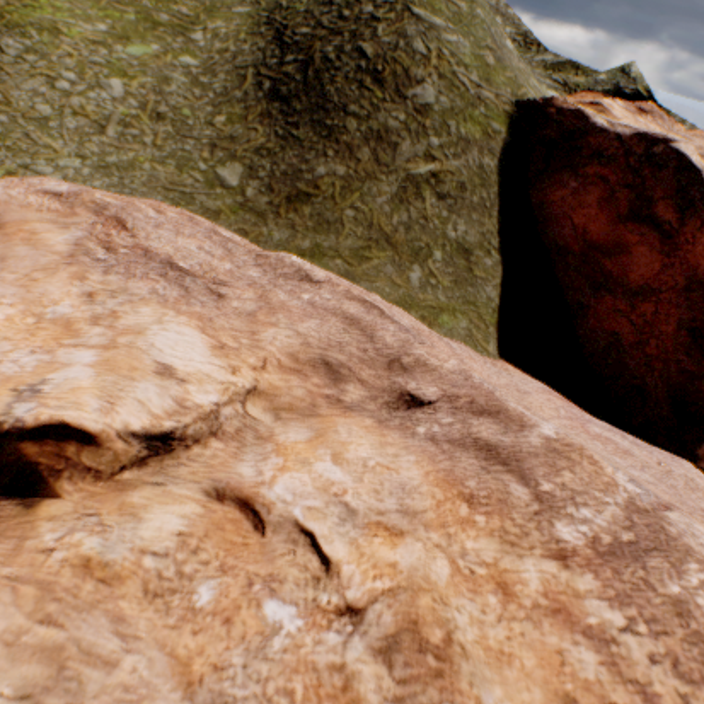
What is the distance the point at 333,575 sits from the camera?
1216 centimetres

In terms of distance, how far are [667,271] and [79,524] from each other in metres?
24.4

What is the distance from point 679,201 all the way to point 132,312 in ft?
75.6

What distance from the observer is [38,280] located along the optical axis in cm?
1825

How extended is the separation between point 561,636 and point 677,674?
2.40 metres

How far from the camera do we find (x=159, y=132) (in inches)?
1090

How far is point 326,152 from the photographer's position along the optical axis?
89.8 feet

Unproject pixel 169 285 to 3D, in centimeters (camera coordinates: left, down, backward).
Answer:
(595, -205, -1904)

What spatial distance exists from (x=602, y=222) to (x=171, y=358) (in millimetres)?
21172

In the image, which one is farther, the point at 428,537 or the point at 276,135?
the point at 276,135

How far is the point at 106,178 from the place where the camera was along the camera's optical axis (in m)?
25.1

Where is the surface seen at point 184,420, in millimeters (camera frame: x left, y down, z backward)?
(4444, 1927, -14963)

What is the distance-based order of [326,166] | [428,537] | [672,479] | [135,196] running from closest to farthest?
[428,537], [672,479], [135,196], [326,166]

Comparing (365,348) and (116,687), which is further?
(365,348)

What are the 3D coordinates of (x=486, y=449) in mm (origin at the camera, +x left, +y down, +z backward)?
(-3878, 2824, -15103)

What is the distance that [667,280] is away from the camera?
23.8 m

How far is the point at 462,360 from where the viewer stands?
22.2 m

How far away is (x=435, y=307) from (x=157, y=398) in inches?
538

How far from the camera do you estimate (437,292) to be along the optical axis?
25225 millimetres

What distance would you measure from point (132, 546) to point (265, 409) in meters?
5.50

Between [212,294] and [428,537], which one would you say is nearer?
[428,537]

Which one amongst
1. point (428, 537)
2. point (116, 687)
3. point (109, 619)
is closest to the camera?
point (116, 687)

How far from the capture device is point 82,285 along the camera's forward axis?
721 inches
